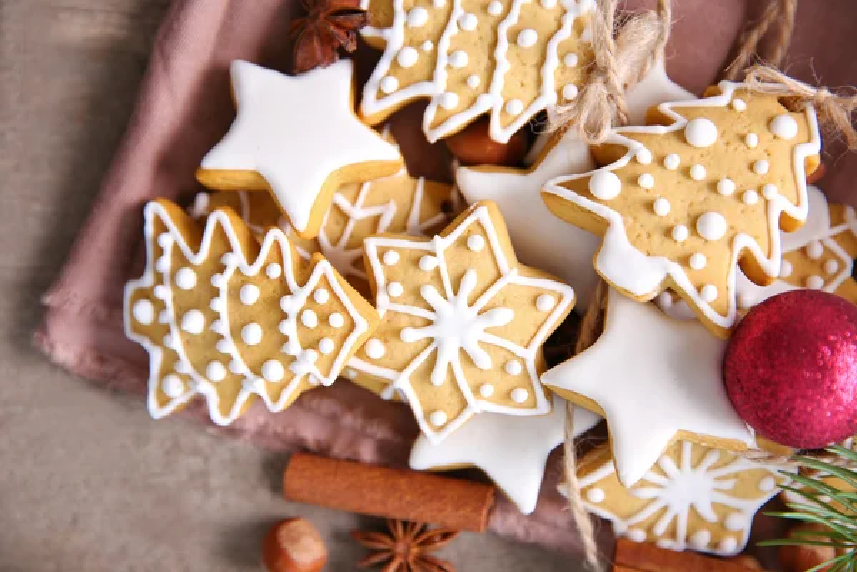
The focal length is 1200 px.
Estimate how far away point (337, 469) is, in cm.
41.2
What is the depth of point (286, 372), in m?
0.39
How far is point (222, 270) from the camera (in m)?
0.39
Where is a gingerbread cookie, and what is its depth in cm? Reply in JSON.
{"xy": [694, 199], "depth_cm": 36.6}
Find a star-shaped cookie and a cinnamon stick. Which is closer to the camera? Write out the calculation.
Star-shaped cookie: at (652, 385), depth ≈ 37.0 cm
Cinnamon stick: at (389, 492), depth ≈ 40.8 cm
Comparison: 37.0 < 40.8
Closer to the camera: star-shaped cookie
